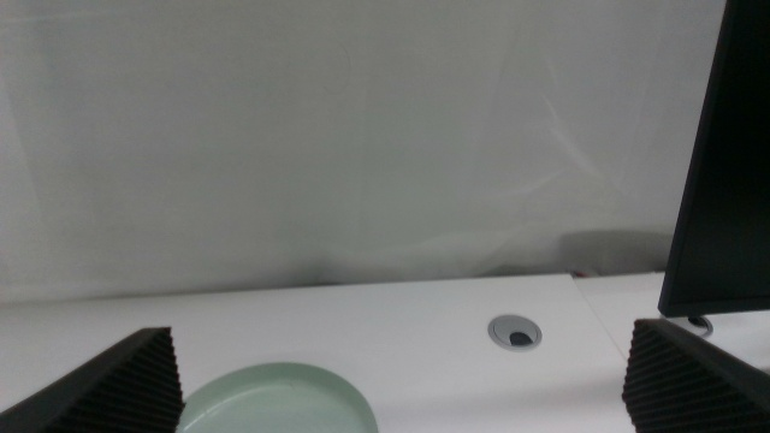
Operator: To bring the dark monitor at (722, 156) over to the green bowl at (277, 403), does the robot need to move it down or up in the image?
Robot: down
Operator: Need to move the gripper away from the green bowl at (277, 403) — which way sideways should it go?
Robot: right
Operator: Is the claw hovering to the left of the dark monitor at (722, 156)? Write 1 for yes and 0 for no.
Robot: 1
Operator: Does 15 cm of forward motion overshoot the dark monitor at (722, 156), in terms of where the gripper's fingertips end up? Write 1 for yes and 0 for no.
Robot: 0
